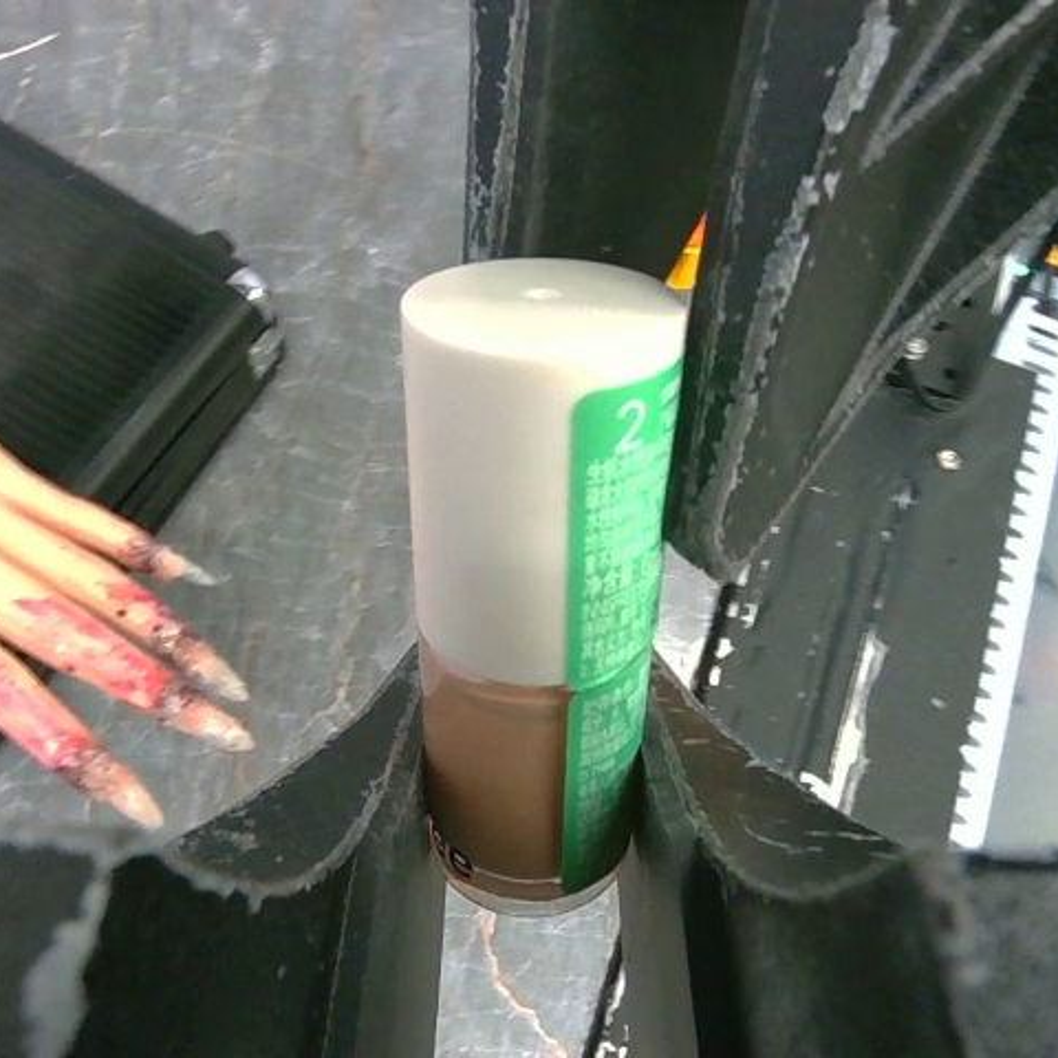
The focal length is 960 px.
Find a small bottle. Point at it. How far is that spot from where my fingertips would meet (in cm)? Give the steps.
Where the fingertips would meet: pixel (536, 651), depth ≈ 14.9 cm
Small bottle: pixel (543, 340), depth ≈ 6.6 cm
Forward = object depth - fingertip depth = 6.6 - 14.9 = -8.3 cm
Right of the fingertips ≈ 0.2 cm
Down from the fingertips ≈ -3.2 cm
Straight-line distance = sqrt(forward^2 + right^2 + down^2) = sqrt((-8.3)^2 + 0.2^2 + (-3.2)^2) = 8.9 cm
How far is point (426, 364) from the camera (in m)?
0.07
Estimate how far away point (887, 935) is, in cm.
4.0
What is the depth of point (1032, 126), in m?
0.09
